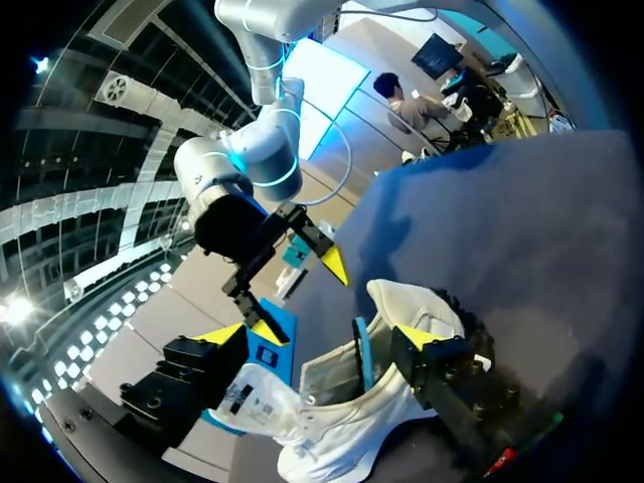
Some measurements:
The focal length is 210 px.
Depth of the point at (403, 273) from the viewer? [cm] A rough figure will do. Tell me briefly.
Roughly 33 cm from the viewpoint.
Give me the range from the camera to the point at (268, 408). [cm] A rough figure will do. Tell me briefly.
16 cm or so.
Tell me how far into the scene the point at (398, 337) sits, measured from the camera. [cm] A rough figure will do. Tell me briefly.
Depth: 9 cm.
How long would a straight line from the point at (290, 151) to the point at (398, 337) be? [cm] A rough figure will do. Tell me briefly.
Looks like 36 cm.
What's the depth to the point at (431, 123)? [cm] A rough figure will do. Tell me briefly.
It's roughly 137 cm from the lens.
Find the depth of the point at (290, 151). [cm] A rough figure will do. Tell me briefly.
Somewhere near 36 cm.
Tell me the distance from the camera to the point at (321, 183). [cm] A rough figure will do. Tell me briefly.
That's 216 cm.
